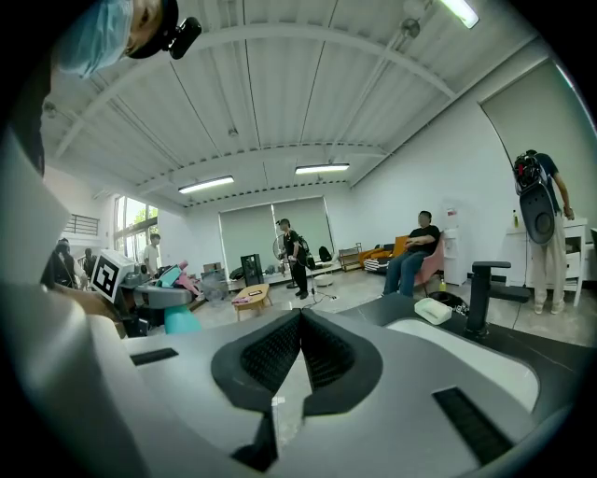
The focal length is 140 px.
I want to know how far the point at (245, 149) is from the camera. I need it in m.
2.21 m, roughly.
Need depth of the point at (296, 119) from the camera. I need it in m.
About 1.74 m.
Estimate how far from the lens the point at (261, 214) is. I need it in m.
That's 4.33 m.
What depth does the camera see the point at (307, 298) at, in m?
2.72 m or so.
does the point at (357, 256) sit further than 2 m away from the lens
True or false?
True
